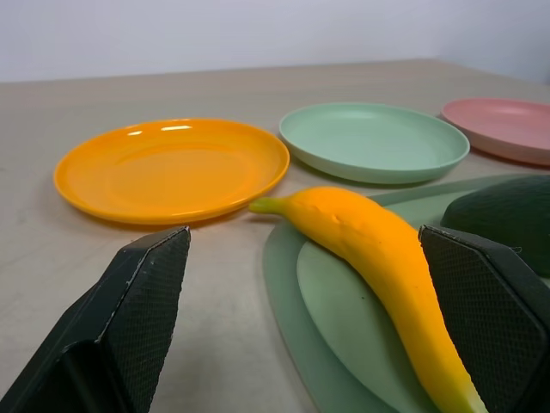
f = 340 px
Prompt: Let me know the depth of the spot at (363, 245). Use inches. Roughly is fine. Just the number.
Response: 7

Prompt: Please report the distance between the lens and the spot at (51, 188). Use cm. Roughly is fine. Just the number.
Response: 28

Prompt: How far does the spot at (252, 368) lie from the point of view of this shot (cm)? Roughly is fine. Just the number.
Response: 15

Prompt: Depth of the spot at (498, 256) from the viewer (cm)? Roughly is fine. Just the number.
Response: 7

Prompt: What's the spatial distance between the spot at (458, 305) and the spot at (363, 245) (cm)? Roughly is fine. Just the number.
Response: 9

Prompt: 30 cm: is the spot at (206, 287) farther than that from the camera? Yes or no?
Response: No.

